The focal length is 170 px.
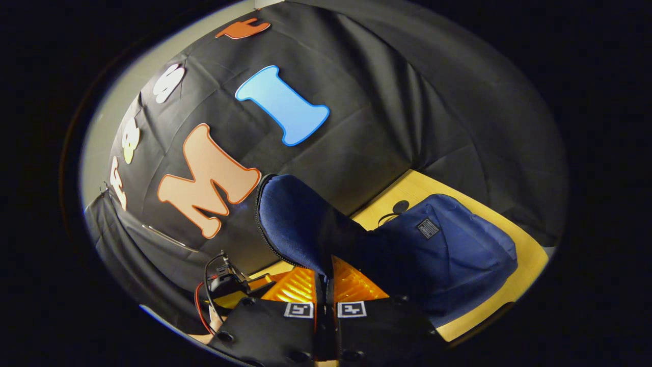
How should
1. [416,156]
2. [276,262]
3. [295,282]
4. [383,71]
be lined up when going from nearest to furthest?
1. [295,282]
2. [383,71]
3. [416,156]
4. [276,262]

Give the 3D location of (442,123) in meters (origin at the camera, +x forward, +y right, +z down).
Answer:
(0.499, 0.488, -0.309)

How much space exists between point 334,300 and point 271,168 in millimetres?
476

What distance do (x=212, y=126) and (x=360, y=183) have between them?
56.6 centimetres

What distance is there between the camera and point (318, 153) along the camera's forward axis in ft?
1.635

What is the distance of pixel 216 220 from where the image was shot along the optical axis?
495 mm

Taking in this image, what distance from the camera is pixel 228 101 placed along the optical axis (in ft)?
1.288

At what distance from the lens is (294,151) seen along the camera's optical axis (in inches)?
19.06

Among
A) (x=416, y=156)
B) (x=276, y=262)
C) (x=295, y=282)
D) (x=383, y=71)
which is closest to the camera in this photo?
(x=295, y=282)

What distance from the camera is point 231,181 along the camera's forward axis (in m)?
0.466

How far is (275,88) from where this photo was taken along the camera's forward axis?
1.346 feet

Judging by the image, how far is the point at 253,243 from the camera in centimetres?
59.7

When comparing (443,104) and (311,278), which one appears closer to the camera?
(311,278)

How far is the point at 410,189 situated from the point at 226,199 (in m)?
0.667

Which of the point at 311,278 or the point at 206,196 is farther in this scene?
the point at 206,196

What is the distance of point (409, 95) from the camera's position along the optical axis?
468mm

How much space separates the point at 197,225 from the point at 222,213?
15.0 cm

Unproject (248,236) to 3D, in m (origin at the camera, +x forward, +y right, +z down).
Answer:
(0.572, -0.309, 0.221)

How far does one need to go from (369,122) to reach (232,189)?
52.2 centimetres

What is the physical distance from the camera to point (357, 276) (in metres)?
0.097

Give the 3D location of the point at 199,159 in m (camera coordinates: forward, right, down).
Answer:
(0.411, -0.420, -0.109)

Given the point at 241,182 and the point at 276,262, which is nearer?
the point at 241,182

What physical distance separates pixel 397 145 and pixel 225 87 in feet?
2.214
